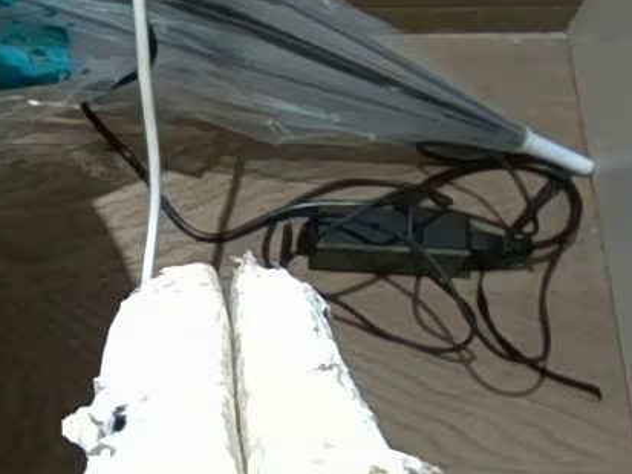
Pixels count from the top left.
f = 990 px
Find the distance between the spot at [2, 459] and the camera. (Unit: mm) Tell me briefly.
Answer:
The spot at [2, 459] appears at a camera distance of 676 mm.
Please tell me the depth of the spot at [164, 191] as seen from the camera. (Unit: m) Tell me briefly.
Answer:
The spot at [164, 191] has a depth from the camera of 0.773 m.
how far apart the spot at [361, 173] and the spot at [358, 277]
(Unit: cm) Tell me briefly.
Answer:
Between the spot at [361, 173] and the spot at [358, 277], the distance is 8.8 cm.
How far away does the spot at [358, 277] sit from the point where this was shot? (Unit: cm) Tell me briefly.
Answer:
The camera sees the spot at [358, 277] at a depth of 75.2 cm.
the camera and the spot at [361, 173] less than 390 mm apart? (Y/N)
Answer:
N
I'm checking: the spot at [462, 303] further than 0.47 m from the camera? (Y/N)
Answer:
Y
